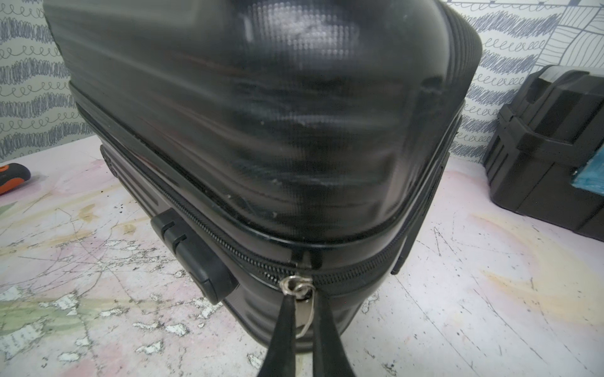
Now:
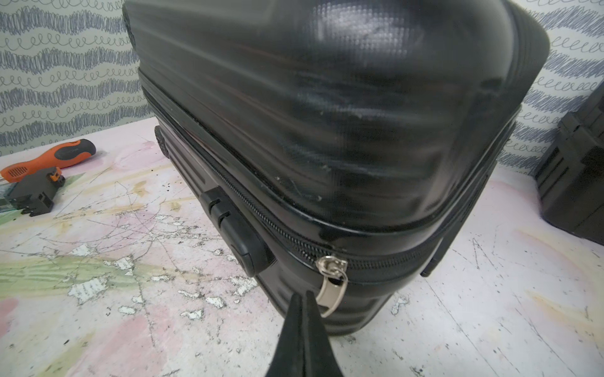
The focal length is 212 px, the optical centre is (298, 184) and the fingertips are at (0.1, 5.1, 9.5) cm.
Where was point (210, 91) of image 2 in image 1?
[146, 104]
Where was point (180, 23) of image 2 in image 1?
[105, 28]
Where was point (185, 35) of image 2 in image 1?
[112, 42]
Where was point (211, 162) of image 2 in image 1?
[158, 182]
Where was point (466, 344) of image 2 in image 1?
[432, 331]
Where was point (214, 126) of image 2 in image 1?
[156, 143]
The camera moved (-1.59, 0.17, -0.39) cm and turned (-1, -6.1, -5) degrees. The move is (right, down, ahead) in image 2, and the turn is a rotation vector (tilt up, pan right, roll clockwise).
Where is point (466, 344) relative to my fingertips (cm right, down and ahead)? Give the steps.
In image 1: (432, 331)
Lens distortion: small, but non-square pixels can throw off triangulation
Depth by eye ≈ 18.4 cm
Right of the camera ≈ 14.6 cm
Down from the camera ≈ 13.0 cm
Offset = (right, down, depth) − fingertips = (14.6, 13.0, 18.4) − (0.1, 5.1, 9.5) = (14.5, 7.9, 8.9) cm
Would the fingertips close on that exact spot? no
